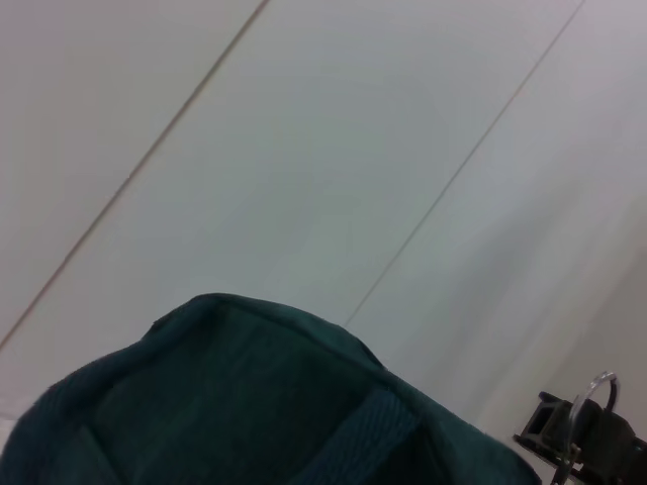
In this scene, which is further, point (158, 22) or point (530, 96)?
point (530, 96)

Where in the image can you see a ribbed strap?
[363,433]

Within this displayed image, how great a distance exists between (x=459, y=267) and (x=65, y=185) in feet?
2.061

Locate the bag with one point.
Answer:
(253, 403)

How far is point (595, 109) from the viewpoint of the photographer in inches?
37.98

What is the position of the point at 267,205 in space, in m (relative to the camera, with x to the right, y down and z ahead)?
(-0.044, -0.036, 0.545)

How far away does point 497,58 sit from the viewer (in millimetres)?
689

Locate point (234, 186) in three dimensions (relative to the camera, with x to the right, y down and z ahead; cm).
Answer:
(-6.8, -4.9, 50.4)

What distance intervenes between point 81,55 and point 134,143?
71mm

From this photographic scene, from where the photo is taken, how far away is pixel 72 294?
1.462 ft

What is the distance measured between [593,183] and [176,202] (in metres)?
0.916

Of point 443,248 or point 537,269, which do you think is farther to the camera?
point 537,269

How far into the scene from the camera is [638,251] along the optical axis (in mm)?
1699

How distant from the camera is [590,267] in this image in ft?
4.684

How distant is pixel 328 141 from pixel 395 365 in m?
0.462

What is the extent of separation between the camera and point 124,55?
1.267 ft

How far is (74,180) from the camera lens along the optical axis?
403mm

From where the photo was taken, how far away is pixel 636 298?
1733 millimetres
